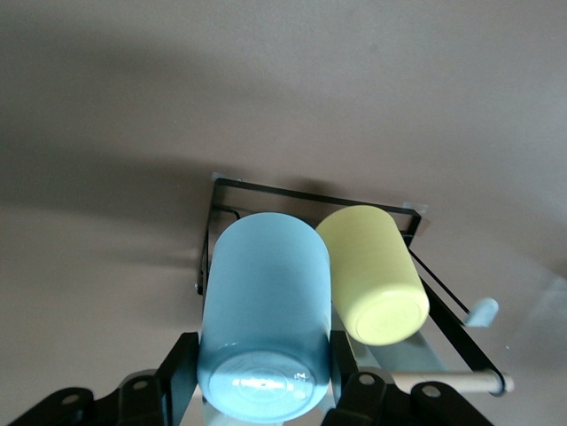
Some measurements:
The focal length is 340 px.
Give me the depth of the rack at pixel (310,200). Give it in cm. I'd estimate 35.6 centimeters.
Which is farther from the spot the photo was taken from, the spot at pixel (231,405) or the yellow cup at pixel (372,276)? That's the yellow cup at pixel (372,276).
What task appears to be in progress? Placing or removing cups at a rack
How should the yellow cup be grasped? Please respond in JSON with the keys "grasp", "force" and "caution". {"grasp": "around the sides of the body", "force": "gentle", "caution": "avoid striking the neighbouring cup or the black frame"}
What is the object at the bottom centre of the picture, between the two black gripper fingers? A light blue cup
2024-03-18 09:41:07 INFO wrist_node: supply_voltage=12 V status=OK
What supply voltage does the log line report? The log line reports a supply voltage of 12 V.
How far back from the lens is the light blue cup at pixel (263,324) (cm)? The camera is 13.3 centimeters from the light blue cup at pixel (263,324).
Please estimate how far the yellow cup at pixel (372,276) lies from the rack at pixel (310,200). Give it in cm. About 14.6 centimeters.
